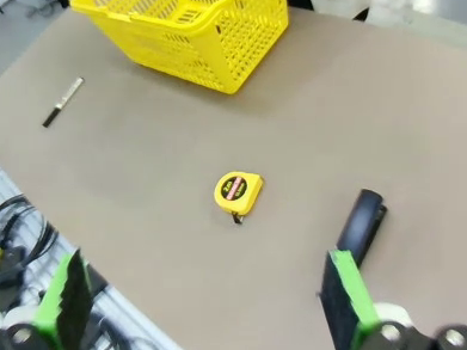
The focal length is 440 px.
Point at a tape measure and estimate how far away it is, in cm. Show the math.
Position in the image: (237, 192)
Edge pixels: (224, 211), (249, 173)
Size in the image = √((249 - 224)² + (211 - 173)²) = 45 px
Physical size ≈ 6.2 cm
Depth = focal length × physical size / size in the image = 440 × 6.2 / 45 = 60.6 cm
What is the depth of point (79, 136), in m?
0.932
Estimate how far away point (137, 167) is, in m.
0.781
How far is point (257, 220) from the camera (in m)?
0.597
